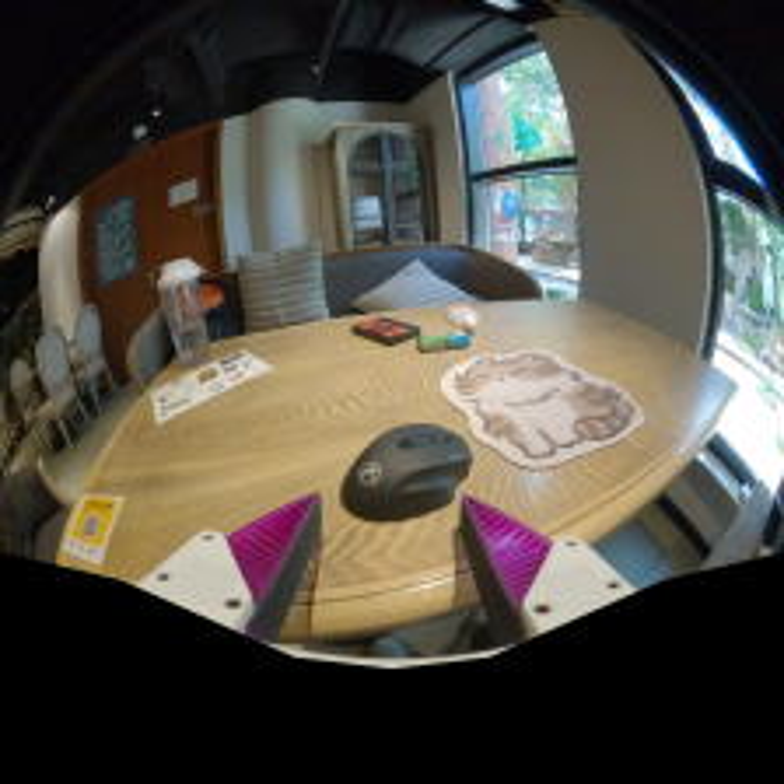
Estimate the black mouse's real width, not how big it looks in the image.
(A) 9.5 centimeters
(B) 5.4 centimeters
A
